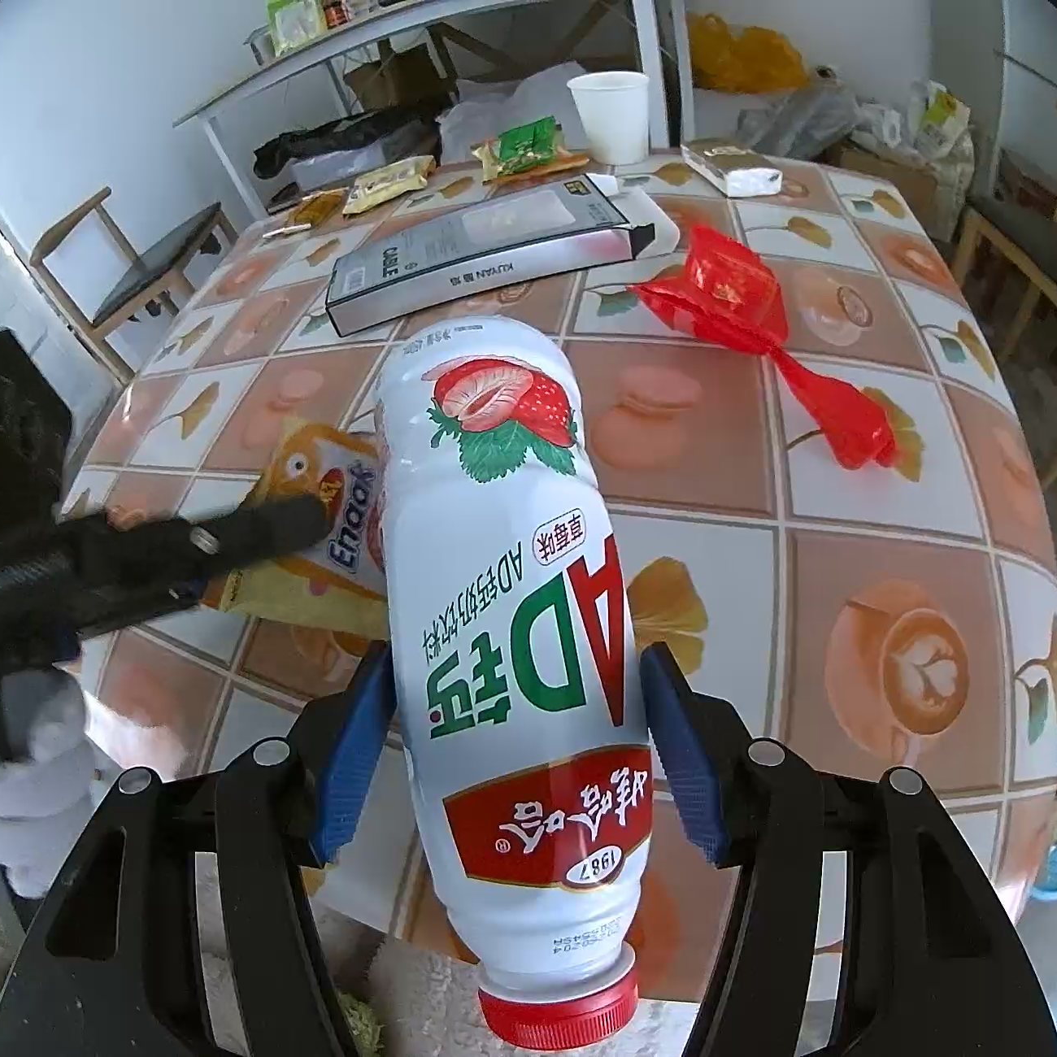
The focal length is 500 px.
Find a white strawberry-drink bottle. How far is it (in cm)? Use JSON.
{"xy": [508, 607], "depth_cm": 10.0}
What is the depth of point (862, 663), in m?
0.130
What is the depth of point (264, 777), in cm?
6.6
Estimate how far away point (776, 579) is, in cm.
15.2
